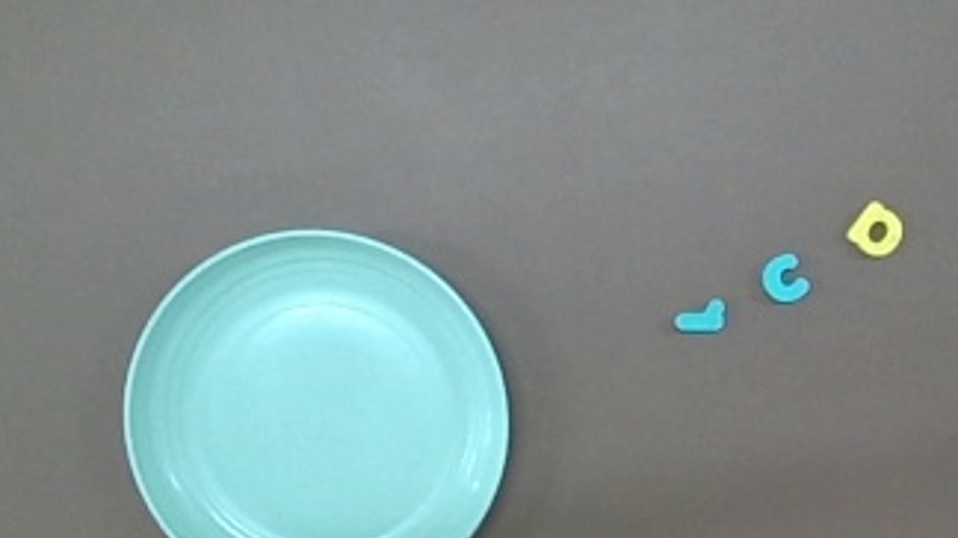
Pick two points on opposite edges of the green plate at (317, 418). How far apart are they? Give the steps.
Physical size ~ 20.1 cm
Edges: (122, 419), (510, 419)
Size in pixels = 510 - 122 = 388 px
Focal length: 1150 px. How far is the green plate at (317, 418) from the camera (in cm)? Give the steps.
Depth = focal length * physical size / size in pixels = 1150 * 20.1 / 388 = 59.6 cm
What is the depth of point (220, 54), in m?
0.587
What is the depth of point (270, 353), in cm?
60.3
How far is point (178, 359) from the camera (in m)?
0.597
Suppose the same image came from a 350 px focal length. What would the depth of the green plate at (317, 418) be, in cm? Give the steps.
Depth = focal length * physical size / size in pixels = 350 * 20.1 / 388 = 18.1 cm
